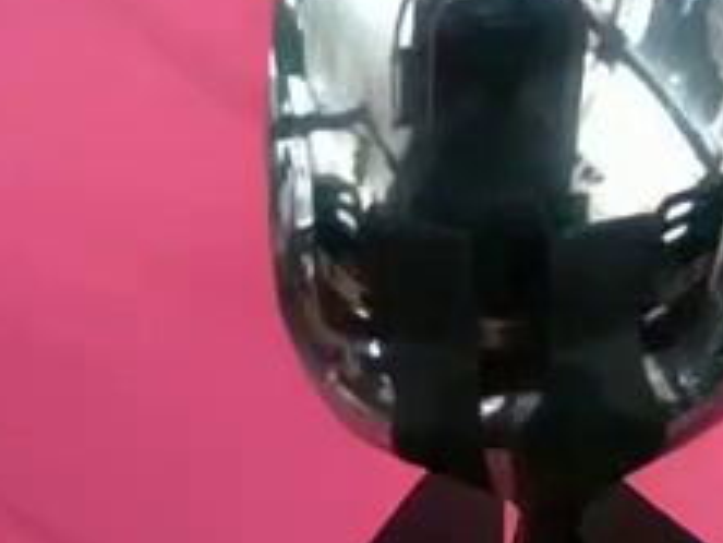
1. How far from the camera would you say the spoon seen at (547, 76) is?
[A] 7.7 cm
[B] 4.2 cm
A
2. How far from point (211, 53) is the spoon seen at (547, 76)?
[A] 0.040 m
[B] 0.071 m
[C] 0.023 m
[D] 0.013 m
B
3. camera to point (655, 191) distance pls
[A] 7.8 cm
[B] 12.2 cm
A
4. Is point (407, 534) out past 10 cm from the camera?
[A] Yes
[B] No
B
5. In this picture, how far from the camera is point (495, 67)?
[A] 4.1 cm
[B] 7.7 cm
B
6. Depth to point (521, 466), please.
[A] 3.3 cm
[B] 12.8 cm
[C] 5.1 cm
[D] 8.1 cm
D
